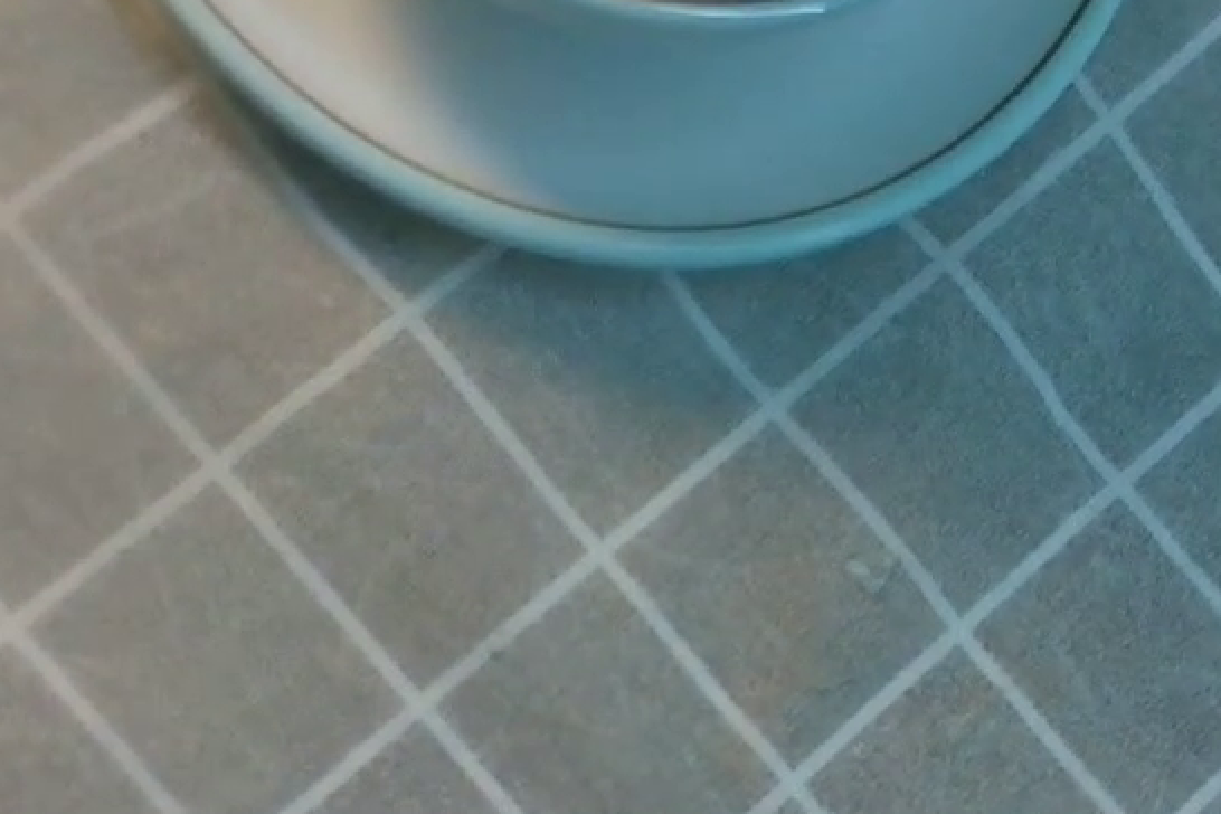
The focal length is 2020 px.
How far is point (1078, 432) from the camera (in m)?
0.34
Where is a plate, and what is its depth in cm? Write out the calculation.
Position in the image: (604, 139)
Endpoints: (211, 57), (1083, 57)
Size in pixels = 1083 - 211 = 872 px
Actual size ~ 13.9 cm
Depth = focal length * actual size / size in pixels = 2020 * 13.9 / 872 = 32.2 cm
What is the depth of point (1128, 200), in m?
0.35
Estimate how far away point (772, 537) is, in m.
0.33
